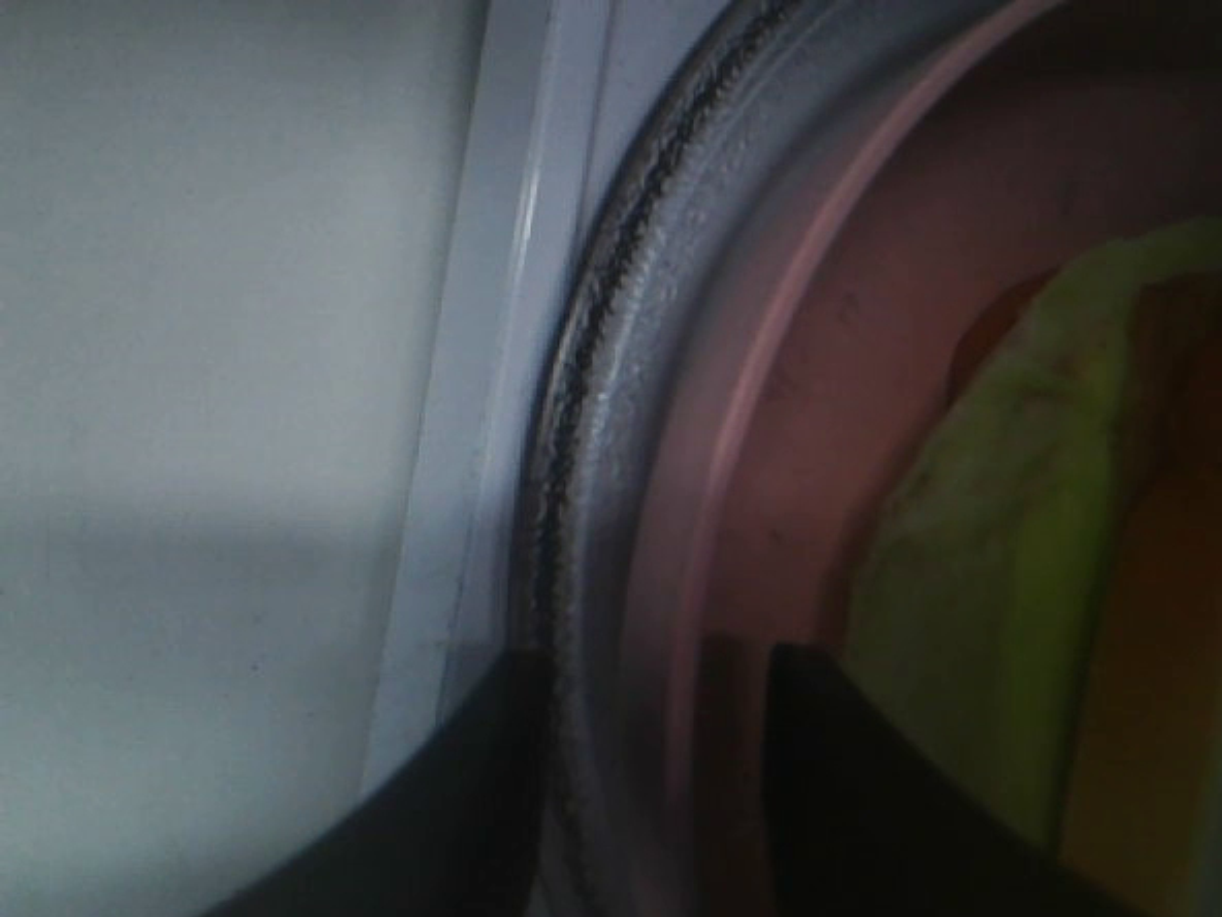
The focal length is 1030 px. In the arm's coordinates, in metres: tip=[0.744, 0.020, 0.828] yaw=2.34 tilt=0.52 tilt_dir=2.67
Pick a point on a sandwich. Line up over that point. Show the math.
Sandwich: pixel (1033, 618)
Spot straight below the gripper: (662, 725)
Gap right in the image ≈ 0.065 m
Gap up in the image ≈ 0.001 m
Image right, in the arm's axes = (cos(yaw), sin(yaw)) = (cos(2.34), sin(2.34)) = (-0.696, 0.718)
Image up, in the arm's axes = (-sin(yaw), cos(yaw)) = (-0.718, -0.696)
Move = gap right × image right + gap up × image up = 0.065 × (-0.696, 0.718) + 0.001 × (-0.718, -0.696) = (-0.046, 0.046) m
New position = tip + move = (0.744, 0.020) + (-0.046, 0.046) = (0.698, 0.066) m
Length of the move = √((-0.046)² + 0.046²) = 0.065 m
Lined up before moving (within 0.02 m)? 0.065 ≥ 0.02, so no
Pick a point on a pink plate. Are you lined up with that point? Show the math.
Pink plate: pixel (826, 414)
Spot straight below the gripper: (662, 725)
Gap right in the image ≈ 0.041 m
Gap up in the image ≈ 0.030 m
Image right, in the arm's axes = (cos(yaw), sin(yaw)) = (cos(2.34), sin(2.34)) = (-0.696, 0.718)
Image up, in the arm's axes = (-sin(yaw), cos(yaw)) = (-0.718, -0.696)
Move = gap right × image right + gap up × image up = 0.041 × (-0.696, 0.718) + 0.030 × (-0.718, -0.696) = (-0.050, 0.009) m
New position = tip + move = (0.744, 0.020) + (-0.050, 0.009) = (0.694, 0.029) m
Length of the move = √((-0.050)² + 0.009²) = 0.051 m
Lined up (within 0.02 m)? 0.051 ≥ 0.02, so no
